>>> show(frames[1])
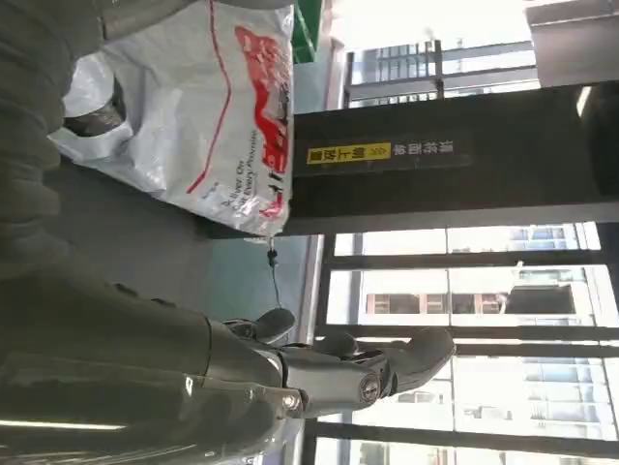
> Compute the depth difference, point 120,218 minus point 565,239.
Around -181.3 centimeters
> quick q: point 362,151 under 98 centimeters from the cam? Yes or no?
Yes
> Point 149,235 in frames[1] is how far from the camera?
Around 37.7 centimeters
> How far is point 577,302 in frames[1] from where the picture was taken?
Around 202.1 centimeters
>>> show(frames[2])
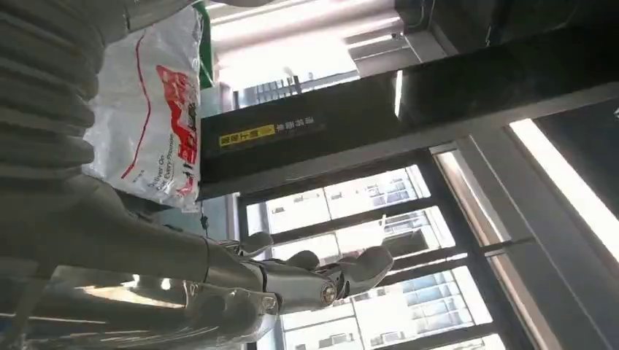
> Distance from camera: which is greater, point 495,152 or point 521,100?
Point 495,152
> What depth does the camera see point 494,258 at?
Around 218.2 centimeters
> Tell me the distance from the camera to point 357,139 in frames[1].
Around 43.7 centimeters
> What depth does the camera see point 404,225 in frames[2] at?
Around 243.3 centimeters
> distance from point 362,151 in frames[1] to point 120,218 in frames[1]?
Around 23.3 centimeters
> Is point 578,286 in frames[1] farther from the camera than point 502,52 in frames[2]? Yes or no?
Yes
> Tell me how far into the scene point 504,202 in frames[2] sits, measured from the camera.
Around 218.6 centimeters
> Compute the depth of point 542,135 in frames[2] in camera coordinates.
Around 155.2 centimeters
